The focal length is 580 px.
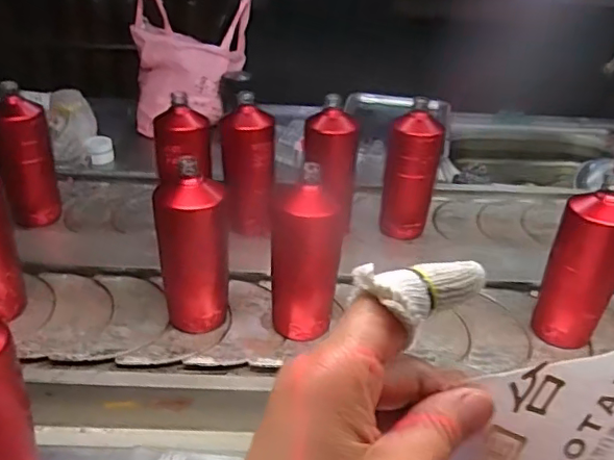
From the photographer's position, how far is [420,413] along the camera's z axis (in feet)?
0.711

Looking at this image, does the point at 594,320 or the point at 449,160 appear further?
the point at 449,160

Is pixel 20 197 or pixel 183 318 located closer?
pixel 183 318

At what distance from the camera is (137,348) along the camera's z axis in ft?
2.222

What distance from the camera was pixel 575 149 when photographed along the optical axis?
54.17 inches

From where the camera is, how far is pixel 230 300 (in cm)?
75.3

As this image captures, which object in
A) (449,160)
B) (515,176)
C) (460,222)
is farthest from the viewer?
(515,176)

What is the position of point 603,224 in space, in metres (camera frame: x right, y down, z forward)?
(0.330, -0.006, 0.654)

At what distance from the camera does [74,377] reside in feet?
2.048

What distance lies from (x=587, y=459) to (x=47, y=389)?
548 mm

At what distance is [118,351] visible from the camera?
0.670 m

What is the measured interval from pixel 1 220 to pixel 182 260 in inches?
8.48

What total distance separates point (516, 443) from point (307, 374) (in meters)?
0.097

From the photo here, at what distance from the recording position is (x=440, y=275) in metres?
0.230

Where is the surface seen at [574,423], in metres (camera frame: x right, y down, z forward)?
(0.104, 0.075, 0.223)

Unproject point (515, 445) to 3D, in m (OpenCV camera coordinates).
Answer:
(0.084, 0.088, 0.231)

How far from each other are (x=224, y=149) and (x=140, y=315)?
288 millimetres

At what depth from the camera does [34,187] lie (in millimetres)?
917

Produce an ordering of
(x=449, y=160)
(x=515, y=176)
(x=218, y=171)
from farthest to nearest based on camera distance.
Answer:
(x=515, y=176) → (x=449, y=160) → (x=218, y=171)

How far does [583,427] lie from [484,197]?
88.4 cm

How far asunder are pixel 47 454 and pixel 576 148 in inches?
49.99

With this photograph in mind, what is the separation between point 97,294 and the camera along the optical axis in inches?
30.48

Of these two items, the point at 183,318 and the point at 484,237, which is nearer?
the point at 183,318
